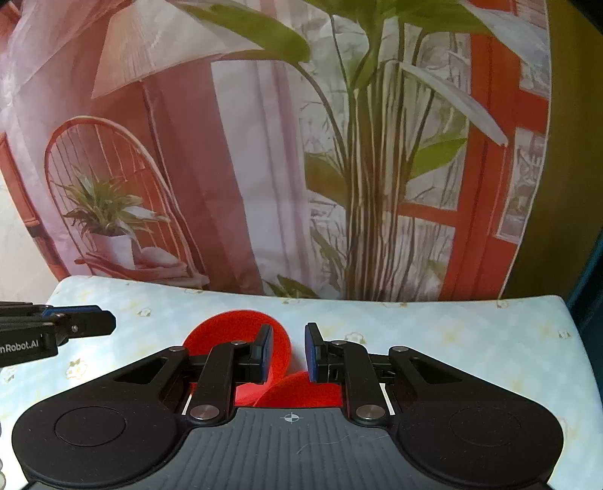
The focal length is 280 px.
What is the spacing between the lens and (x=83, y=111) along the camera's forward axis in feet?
1.04

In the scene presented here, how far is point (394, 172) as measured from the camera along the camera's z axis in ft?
0.96

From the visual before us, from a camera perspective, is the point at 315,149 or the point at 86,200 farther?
the point at 86,200

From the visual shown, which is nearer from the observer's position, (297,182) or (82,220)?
(297,182)

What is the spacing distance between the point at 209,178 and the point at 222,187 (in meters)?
0.02

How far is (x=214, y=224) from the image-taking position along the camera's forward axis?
0.42m

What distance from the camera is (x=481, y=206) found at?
0.928ft

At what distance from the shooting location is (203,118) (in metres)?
0.31

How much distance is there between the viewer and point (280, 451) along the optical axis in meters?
0.04

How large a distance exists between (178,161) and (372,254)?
0.985 feet

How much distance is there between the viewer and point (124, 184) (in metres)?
0.41

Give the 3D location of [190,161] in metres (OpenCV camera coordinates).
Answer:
(-0.141, -0.140, 0.353)

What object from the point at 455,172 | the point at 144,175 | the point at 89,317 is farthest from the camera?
the point at 144,175

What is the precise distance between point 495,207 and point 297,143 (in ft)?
0.84

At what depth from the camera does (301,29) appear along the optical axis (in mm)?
215

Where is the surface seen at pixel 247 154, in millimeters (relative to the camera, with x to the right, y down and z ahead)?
(-55, -135, 330)

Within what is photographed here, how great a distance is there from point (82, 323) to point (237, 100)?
278 millimetres

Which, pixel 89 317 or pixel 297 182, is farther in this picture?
pixel 297 182

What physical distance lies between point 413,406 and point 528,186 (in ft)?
1.14

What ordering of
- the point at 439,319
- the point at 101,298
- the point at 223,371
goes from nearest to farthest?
the point at 223,371
the point at 439,319
the point at 101,298

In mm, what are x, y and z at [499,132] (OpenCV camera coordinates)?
(229, -144, 222)

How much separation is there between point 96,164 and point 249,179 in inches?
11.83

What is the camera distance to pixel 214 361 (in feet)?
0.26
